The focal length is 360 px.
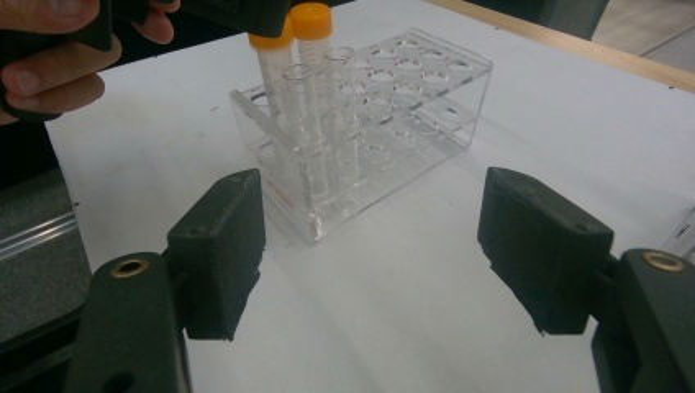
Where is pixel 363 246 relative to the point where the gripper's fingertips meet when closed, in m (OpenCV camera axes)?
(0.001, 0.025, 0.111)

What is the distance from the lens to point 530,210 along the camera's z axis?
0.08 metres

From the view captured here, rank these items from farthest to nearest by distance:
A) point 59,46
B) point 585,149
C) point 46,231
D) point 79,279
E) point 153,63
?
point 46,231 → point 79,279 → point 153,63 → point 585,149 → point 59,46

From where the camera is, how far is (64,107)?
178 millimetres

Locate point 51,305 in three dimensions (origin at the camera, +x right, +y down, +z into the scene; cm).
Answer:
(-78.8, 29.2, 94.4)

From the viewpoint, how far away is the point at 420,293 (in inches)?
7.86

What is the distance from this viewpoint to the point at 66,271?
3.332ft

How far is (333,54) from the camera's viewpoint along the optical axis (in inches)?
6.99

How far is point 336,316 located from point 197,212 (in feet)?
0.43

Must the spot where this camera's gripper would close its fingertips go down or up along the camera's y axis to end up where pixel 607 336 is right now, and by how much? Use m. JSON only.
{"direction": "down", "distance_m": 0.019}

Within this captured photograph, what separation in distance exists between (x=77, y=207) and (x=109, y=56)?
0.13m

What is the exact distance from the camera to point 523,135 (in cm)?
29.9

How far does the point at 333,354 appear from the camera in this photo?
0.584ft

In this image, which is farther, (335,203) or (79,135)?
(79,135)

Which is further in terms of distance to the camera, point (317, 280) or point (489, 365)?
point (317, 280)

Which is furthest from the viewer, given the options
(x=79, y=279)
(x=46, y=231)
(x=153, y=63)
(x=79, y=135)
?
(x=46, y=231)

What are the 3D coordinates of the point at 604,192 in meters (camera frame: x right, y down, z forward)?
(0.182, -0.003, 0.251)

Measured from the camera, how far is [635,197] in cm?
24.6

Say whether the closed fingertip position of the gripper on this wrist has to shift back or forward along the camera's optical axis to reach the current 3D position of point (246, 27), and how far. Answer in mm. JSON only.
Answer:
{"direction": "forward", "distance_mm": 34}

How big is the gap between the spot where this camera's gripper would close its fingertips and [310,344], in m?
0.10

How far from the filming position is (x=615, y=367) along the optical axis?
2.38 inches

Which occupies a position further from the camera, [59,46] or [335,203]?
[335,203]

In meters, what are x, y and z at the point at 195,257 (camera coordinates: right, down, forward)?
(-0.030, 0.012, 0.070)

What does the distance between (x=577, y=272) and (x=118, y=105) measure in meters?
0.40

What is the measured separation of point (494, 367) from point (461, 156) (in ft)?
0.53

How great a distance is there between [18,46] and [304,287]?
0.572 ft

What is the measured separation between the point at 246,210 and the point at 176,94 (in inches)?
12.98
